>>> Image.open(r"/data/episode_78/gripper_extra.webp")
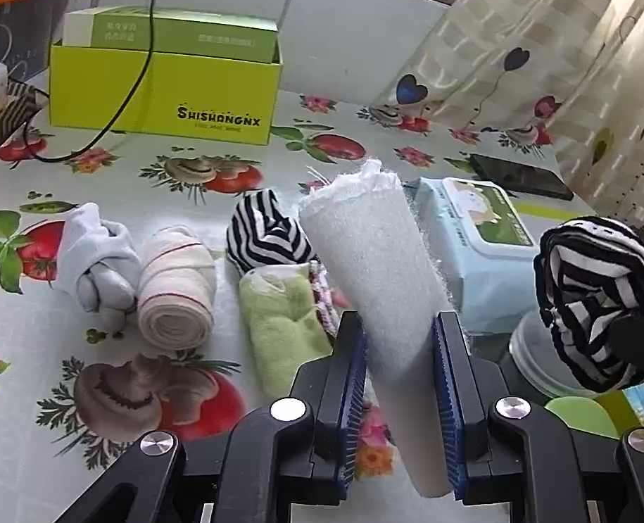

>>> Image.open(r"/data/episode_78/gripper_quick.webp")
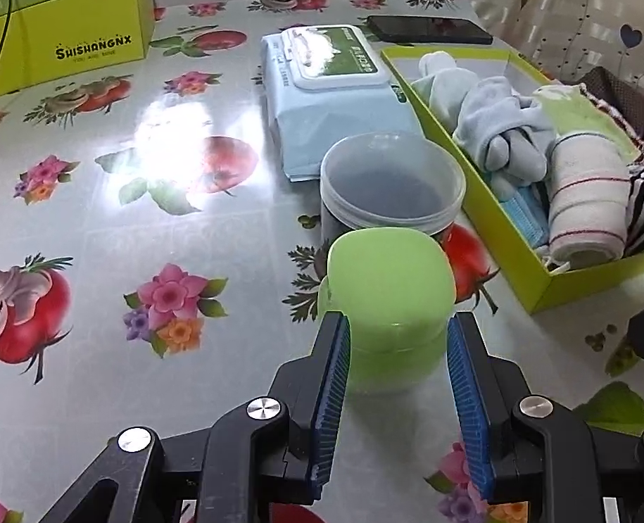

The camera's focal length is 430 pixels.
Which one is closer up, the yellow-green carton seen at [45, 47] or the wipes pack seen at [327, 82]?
wipes pack
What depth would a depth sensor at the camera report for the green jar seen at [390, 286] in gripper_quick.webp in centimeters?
15.5
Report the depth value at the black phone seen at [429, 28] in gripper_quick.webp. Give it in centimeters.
48.7
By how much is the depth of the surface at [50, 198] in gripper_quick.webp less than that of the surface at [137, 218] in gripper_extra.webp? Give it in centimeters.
6.3
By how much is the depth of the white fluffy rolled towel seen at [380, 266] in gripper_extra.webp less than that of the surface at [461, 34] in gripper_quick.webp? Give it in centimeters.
37.1
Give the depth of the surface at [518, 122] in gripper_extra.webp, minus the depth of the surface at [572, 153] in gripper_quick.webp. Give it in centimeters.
43.5
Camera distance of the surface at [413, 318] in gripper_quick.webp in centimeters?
14.8
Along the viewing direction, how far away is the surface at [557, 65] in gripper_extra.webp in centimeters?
53.9
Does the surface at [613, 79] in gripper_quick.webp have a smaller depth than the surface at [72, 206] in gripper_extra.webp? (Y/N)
N
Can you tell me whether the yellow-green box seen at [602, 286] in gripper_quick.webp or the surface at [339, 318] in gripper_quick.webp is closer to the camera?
surface at [339, 318] in gripper_quick.webp
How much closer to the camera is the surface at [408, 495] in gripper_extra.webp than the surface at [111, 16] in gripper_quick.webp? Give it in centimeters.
17.0
